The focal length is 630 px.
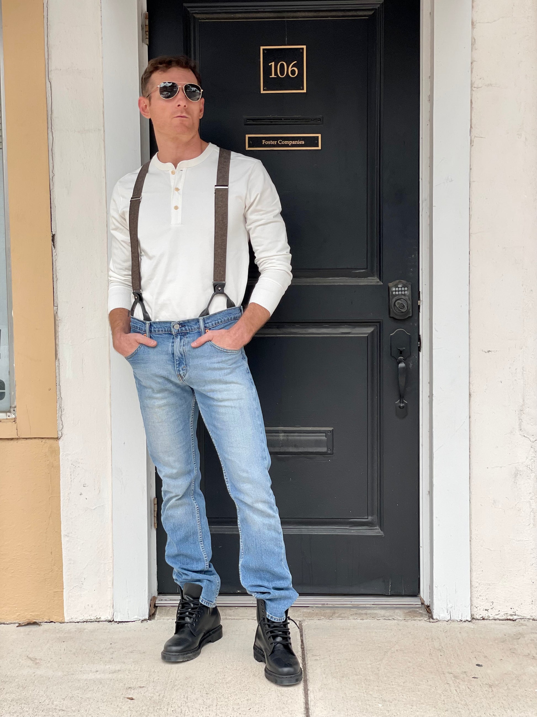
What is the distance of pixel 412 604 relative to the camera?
2.71 metres

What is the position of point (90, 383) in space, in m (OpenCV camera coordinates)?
(-0.74, 0.11, 2.61)

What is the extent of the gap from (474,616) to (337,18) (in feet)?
8.34

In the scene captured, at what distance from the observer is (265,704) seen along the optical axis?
6.71 feet

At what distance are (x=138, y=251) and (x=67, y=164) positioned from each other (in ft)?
2.08

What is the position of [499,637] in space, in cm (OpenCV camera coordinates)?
(91, 109, 247)

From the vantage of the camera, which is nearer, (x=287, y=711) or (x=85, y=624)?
(x=287, y=711)

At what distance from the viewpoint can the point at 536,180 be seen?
249 cm

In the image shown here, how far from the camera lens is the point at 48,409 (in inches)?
102

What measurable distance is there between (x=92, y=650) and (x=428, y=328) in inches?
73.0

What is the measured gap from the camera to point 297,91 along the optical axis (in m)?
2.62

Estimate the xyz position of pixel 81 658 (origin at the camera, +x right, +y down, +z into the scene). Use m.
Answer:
(-0.71, 1.13, 2.37)

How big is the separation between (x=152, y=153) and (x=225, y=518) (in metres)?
1.62

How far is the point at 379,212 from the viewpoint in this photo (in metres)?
2.65

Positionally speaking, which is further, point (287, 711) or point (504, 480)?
point (504, 480)

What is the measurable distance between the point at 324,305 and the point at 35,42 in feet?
5.14

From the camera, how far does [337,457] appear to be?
2.74m

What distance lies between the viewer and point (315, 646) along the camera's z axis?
7.87 feet

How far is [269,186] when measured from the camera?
7.29ft

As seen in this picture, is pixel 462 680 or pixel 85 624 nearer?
pixel 462 680

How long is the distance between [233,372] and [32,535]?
1205 mm
